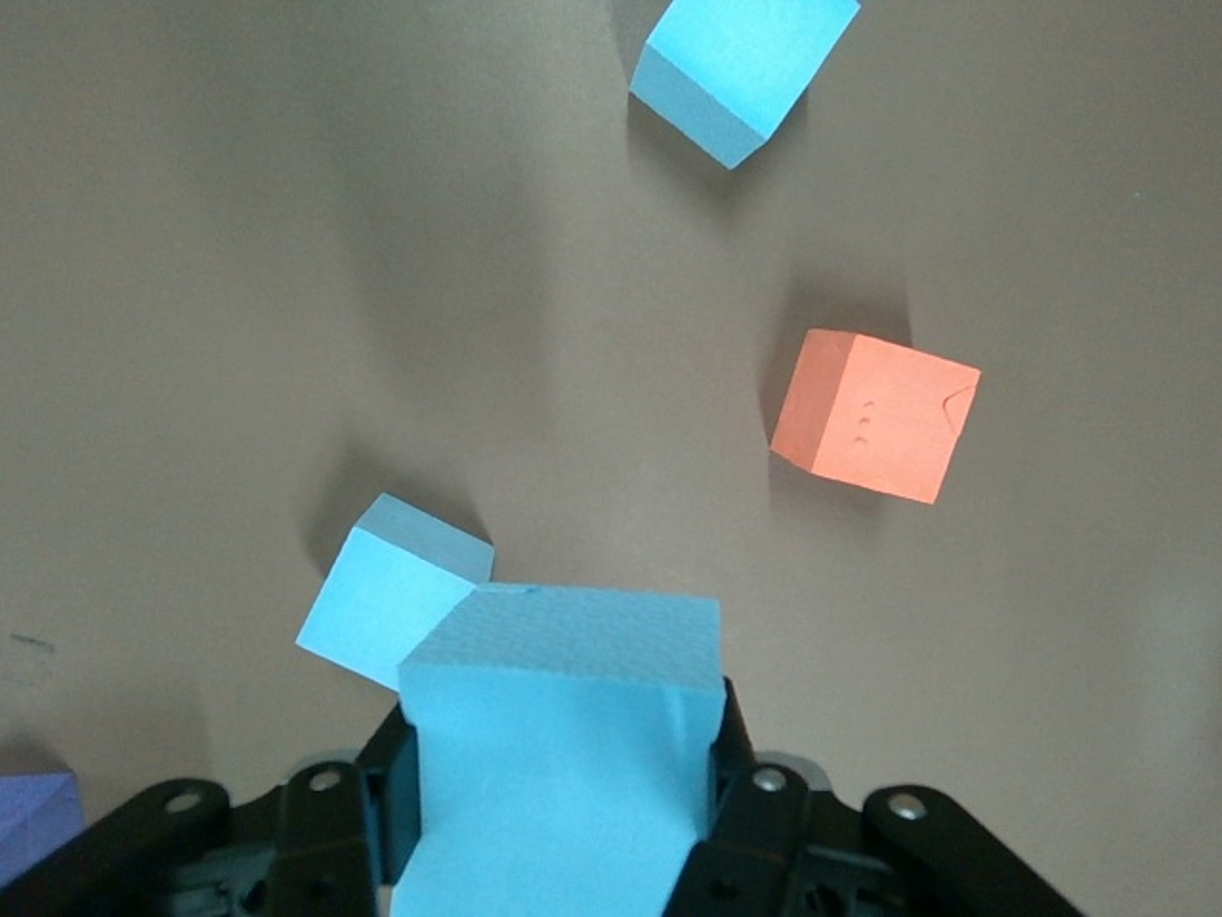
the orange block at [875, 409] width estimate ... 8.0 centimetres
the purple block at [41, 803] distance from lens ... 34.8 centimetres
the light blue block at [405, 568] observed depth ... 30.7 centimetres
